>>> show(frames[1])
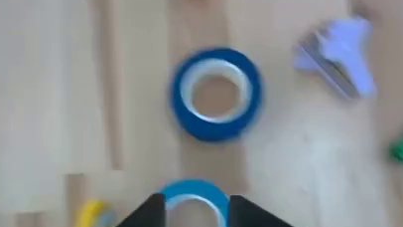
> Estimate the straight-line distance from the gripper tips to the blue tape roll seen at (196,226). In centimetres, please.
12.2 cm.
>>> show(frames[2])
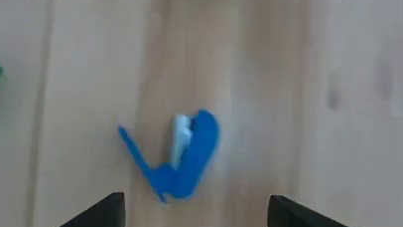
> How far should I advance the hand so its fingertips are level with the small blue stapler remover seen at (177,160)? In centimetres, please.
3.5 cm.
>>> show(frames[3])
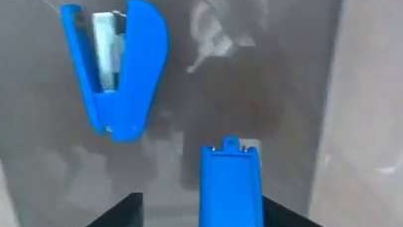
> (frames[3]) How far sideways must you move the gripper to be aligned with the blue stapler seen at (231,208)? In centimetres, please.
Right by 0.6 cm.
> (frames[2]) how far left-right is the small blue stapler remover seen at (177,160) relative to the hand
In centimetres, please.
Left by 0.6 cm.
